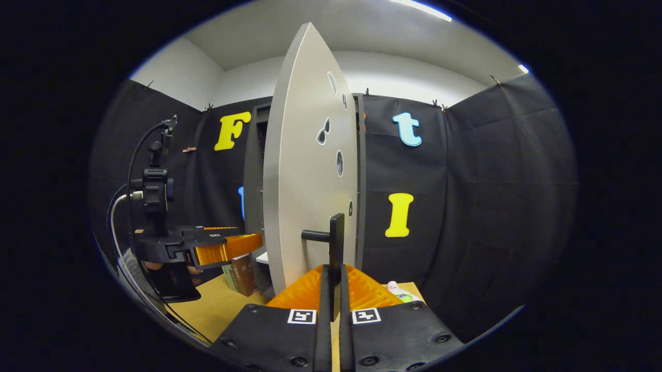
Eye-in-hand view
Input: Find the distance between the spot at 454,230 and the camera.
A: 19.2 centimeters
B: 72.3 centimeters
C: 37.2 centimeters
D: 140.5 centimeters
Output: B
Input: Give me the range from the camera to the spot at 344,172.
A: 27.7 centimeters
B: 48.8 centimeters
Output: A
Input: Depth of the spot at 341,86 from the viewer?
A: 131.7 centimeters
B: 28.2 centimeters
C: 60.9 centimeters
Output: B
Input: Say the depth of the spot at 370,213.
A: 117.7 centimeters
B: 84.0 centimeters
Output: B
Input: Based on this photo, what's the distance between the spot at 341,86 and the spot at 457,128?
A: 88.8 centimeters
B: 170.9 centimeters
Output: A
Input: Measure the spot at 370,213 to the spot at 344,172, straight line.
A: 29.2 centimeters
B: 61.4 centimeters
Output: B
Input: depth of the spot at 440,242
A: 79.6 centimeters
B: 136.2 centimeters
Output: A
